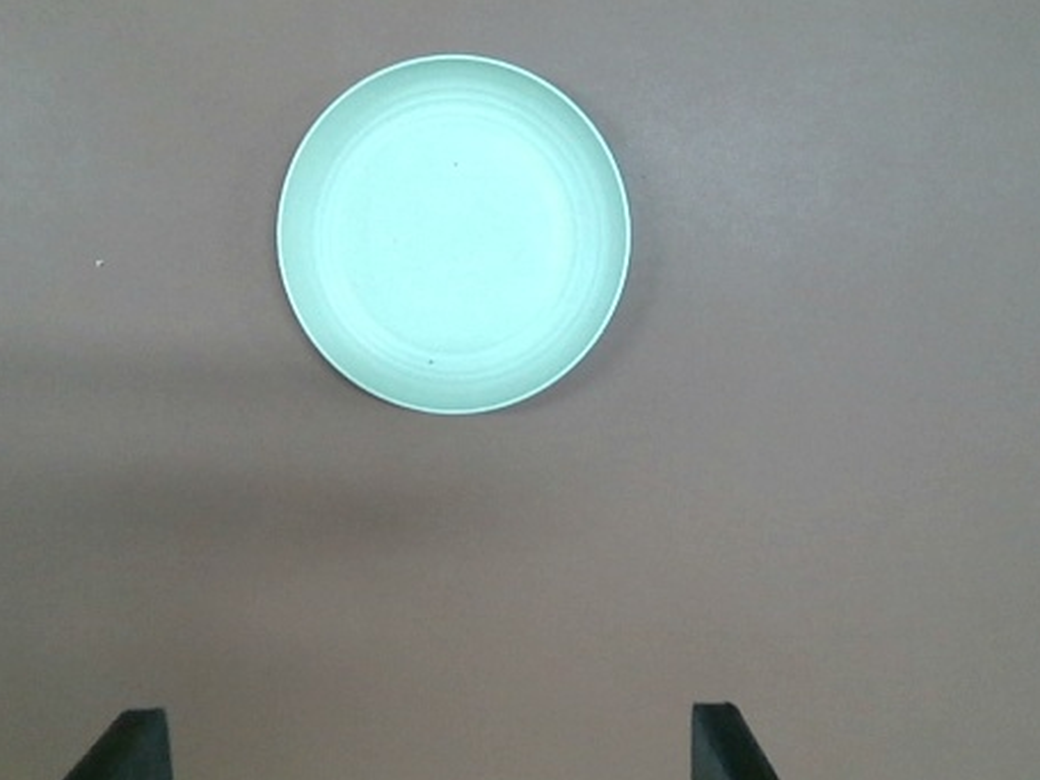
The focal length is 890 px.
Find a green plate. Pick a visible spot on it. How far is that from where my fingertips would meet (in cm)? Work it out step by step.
Where the fingertips would meet: pixel (431, 723), depth ~ 16.4 cm
Green plate: pixel (456, 234), depth ~ 57.7 cm
Ahead = object depth - fingertip depth = 57.7 - 16.4 = 41.3 cm
Right of the fingertips ~ -1.1 cm
Down from the fingertips ~ -16.8 cm
Straight-line distance = sqrt(ahead**2 + right**2 + down**2) = sqrt(41.3**2 + (-1.1)**2 + (-16.8)**2) = 44.6 cm
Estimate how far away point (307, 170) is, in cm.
55.9
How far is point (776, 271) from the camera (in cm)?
57.8
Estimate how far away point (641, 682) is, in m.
0.626
